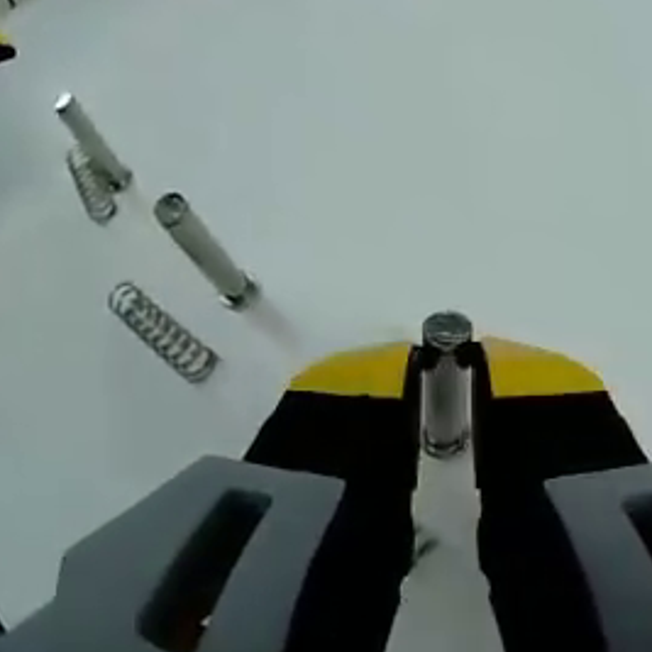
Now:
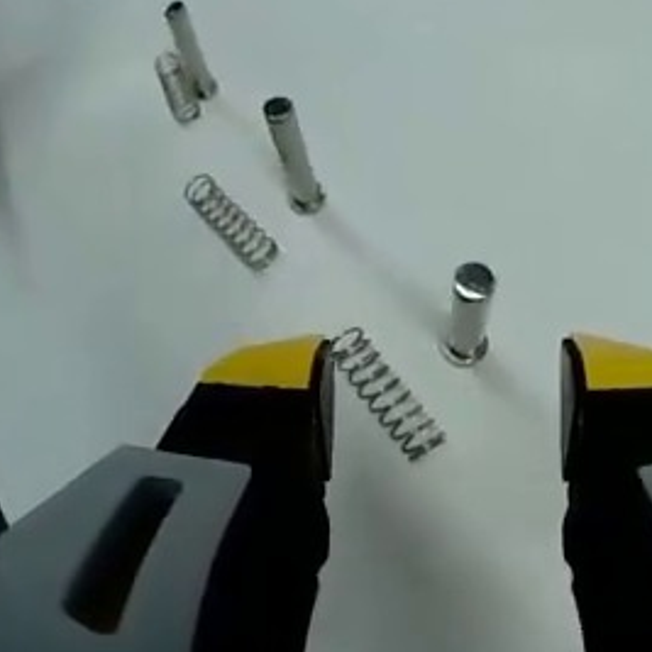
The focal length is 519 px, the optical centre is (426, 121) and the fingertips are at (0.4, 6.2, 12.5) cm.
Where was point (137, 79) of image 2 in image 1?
[55, 181]
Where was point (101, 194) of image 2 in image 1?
[36, 317]
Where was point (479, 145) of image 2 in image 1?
[420, 188]
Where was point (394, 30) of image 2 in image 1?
[311, 73]
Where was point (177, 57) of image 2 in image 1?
[84, 150]
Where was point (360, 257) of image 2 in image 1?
[304, 348]
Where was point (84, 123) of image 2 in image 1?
[13, 240]
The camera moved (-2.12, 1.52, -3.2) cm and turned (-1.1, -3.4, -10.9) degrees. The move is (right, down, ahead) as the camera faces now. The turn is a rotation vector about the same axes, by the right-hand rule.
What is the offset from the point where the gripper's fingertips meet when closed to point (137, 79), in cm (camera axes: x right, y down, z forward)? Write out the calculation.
Match in image 1: (55, 181)
Lens distortion: too large to triangulate
Depth ~ 28.8 cm
Right of the camera ~ -18.0 cm
Down from the camera ~ -2.6 cm
Offset = (right, down, depth) - fingertips = (-18.0, -2.6, 28.8) - (0.4, 6.2, 12.5) = (-18.4, -8.8, 16.3) cm
Between the fingers? no
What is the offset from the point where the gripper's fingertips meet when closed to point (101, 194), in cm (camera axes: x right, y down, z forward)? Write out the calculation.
Match in image 1: (36, 317)
Lens distortion: too large to triangulate
Depth ~ 22.6 cm
Right of the camera ~ -16.6 cm
Down from the camera ~ 3.7 cm
Offset = (right, down, depth) - fingertips = (-16.6, 3.7, 22.6) - (0.4, 6.2, 12.5) = (-17.0, -2.5, 10.1) cm
Between the fingers? no
